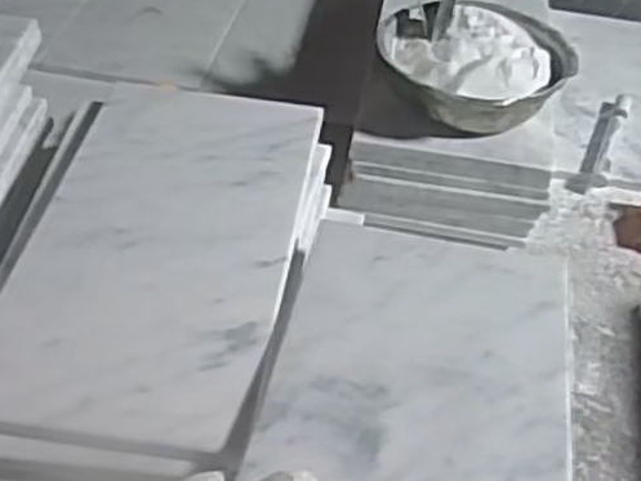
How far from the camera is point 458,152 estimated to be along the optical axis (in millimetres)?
690

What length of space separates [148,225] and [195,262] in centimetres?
4.5

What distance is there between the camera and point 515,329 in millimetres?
503

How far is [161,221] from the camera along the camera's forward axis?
0.561 meters

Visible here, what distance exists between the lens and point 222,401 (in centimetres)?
45.5

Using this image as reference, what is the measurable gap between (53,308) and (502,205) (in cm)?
36.0

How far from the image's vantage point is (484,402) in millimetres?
458

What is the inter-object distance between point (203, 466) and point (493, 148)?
38.1 centimetres

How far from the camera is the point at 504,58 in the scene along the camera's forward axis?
706 mm

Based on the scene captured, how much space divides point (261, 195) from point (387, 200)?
0.157 meters

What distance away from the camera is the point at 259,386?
0.461m

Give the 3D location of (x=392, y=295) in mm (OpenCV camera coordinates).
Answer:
(41, 32, 517)

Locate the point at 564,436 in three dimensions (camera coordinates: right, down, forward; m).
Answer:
(0.119, 0.096, 0.448)

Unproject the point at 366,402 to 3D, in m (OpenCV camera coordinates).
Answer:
(0.023, 0.081, 0.454)

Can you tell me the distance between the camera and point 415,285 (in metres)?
0.527

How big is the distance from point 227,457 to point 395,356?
0.103 meters

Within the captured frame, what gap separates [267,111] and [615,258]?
1.033 ft

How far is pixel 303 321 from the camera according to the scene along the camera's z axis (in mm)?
494
